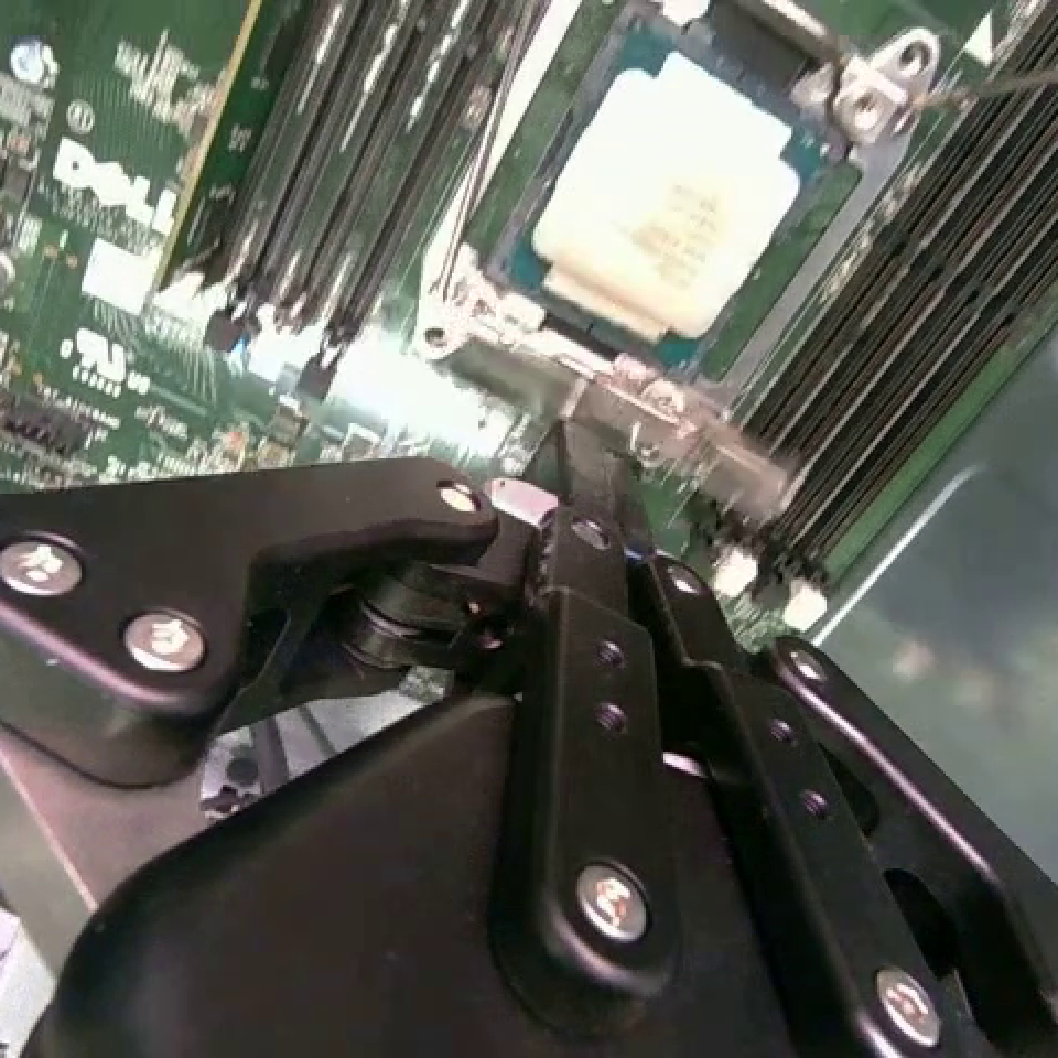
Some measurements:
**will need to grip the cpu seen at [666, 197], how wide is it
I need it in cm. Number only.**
4.4

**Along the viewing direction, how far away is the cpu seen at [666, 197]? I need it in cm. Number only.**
17.3

